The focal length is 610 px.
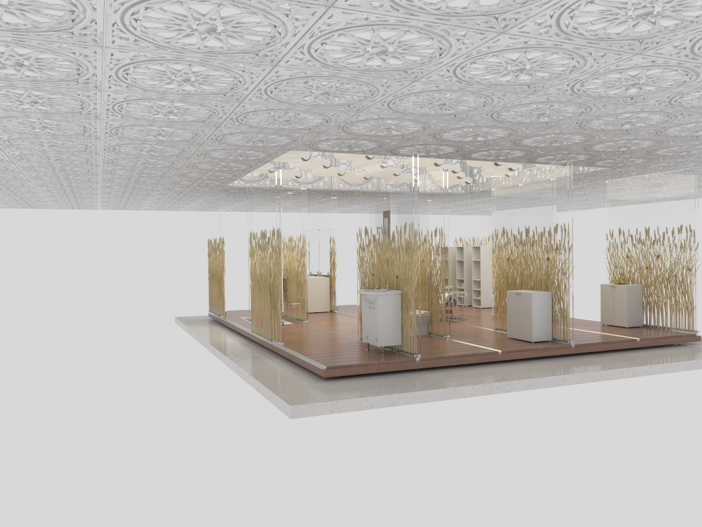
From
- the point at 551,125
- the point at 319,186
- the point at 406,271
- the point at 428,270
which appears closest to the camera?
the point at 551,125

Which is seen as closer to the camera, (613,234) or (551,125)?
(551,125)

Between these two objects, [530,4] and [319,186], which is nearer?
[530,4]

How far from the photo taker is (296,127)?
705cm

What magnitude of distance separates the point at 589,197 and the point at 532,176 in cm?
857

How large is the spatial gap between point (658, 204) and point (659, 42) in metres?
6.53

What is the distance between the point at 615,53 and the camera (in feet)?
14.9

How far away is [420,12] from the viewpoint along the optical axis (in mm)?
3721

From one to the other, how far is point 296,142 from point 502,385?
3987 millimetres

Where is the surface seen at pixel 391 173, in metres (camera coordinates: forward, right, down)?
(8.13, 0.55, -1.20)

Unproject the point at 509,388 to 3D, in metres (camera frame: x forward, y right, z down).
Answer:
(7.01, 1.82, 1.44)

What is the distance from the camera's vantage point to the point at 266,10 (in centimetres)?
366

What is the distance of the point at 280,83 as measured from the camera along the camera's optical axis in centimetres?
527

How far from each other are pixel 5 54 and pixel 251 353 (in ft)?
18.9

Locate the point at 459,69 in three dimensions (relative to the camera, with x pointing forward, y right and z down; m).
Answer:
(4.89, 0.87, -1.56)

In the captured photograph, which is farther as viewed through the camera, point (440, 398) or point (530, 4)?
point (440, 398)

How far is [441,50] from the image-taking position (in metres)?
4.42

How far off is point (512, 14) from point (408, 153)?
12.9ft

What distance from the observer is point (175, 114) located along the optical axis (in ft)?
21.0

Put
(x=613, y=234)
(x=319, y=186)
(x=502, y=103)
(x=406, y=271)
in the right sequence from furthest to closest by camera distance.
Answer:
(x=319, y=186) > (x=613, y=234) > (x=406, y=271) > (x=502, y=103)

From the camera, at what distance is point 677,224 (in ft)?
32.2

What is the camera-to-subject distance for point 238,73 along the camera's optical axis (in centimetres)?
490

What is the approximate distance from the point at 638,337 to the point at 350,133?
17.9 ft
